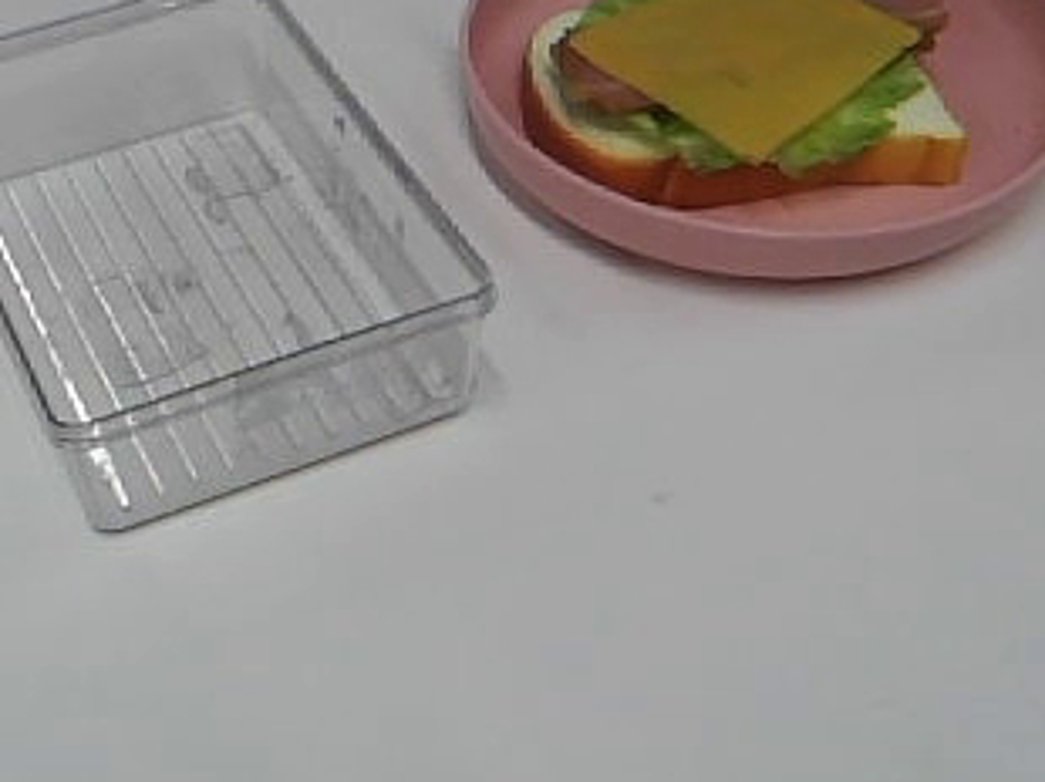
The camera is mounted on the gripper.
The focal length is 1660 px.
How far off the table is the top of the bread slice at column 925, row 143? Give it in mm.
24 millimetres.
